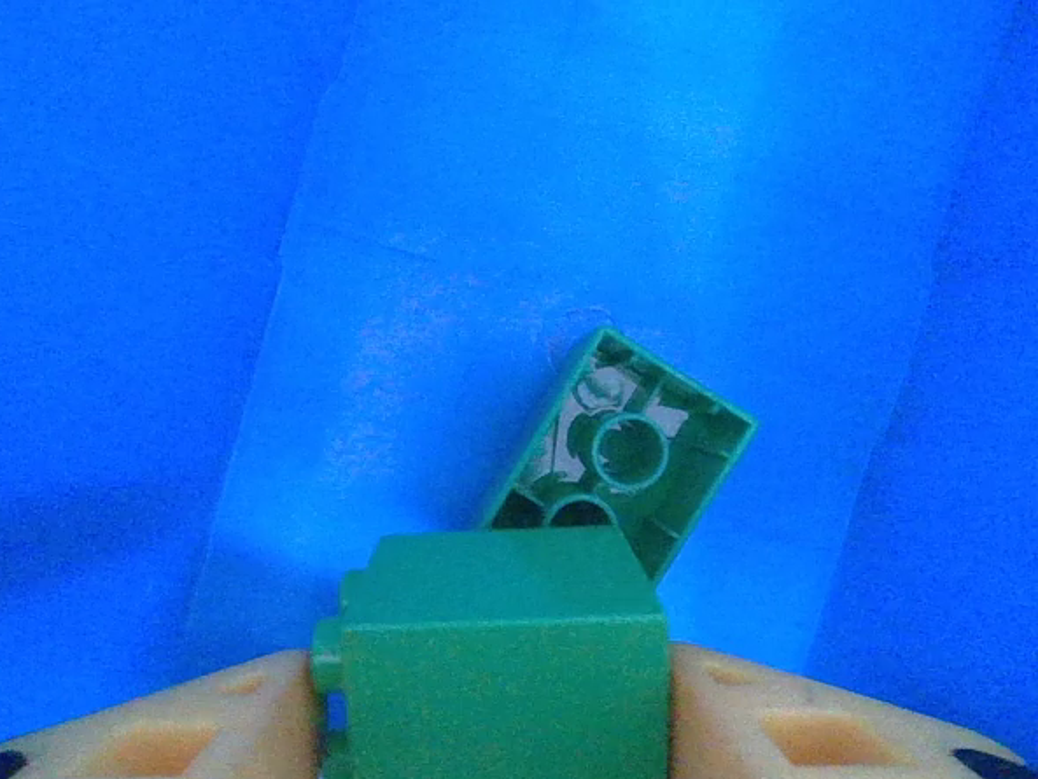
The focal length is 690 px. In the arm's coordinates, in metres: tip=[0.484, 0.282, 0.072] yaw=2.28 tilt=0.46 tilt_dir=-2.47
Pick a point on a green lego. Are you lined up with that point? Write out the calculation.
Green lego: pixel (504, 701)
Going straight down, the gripper lands at: (488, 679)
Offset right in the image ≈ 0.002 m
Offset up in the image ≈ 0.004 m
Image right, in the arm's axes = (cos(yaw), sin(yaw)) = (cos(2.28), sin(2.28)) = (-0.651, 0.759)
Image up, in the arm's axes = (-sin(yaw), cos(yaw)) = (-0.759, -0.651)
Move = offset right × image right + offset up × image up = 0.002 × (-0.651, 0.759) + 0.004 × (-0.759, -0.651) = (-0.004, -0.001) m
New position = tip + move = (0.484, 0.282) + (-0.004, -0.001) = (0.480, 0.281) m
Distance to move = √((-0.004)² + (-0.001)²) = 0.004 m
Lined up (within 0.02 m)? 0.004 < 0.02, so yes
